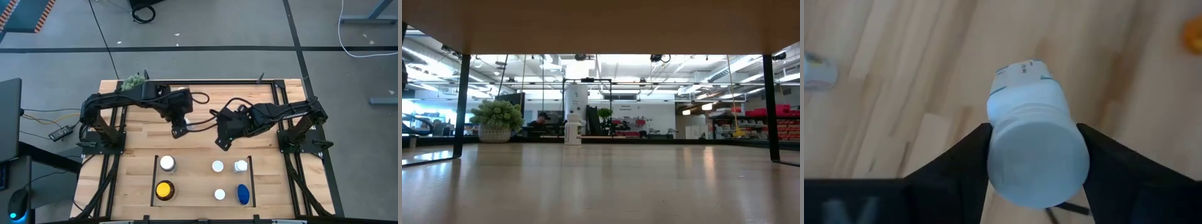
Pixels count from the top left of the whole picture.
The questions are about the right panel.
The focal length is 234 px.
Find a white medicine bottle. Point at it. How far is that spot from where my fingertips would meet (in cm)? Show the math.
Where the fingertips would meet: pixel (1035, 137), depth ≈ 11.0 cm
White medicine bottle: pixel (1027, 105), depth ≈ 9.6 cm
Forward = object depth − fingertip depth = 9.6 − 11.0 = -1.4 cm
Right of the fingertips ≈ -0.5 cm
Down from the fingertips ≈ -1.5 cm
Distance = √(forward² + right² + down²) = √((-1.4)² + (-0.5)² + (-1.5)²) = 2.1 cm
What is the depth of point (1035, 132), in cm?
8.2
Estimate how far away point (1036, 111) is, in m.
0.088
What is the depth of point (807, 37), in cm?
32.9
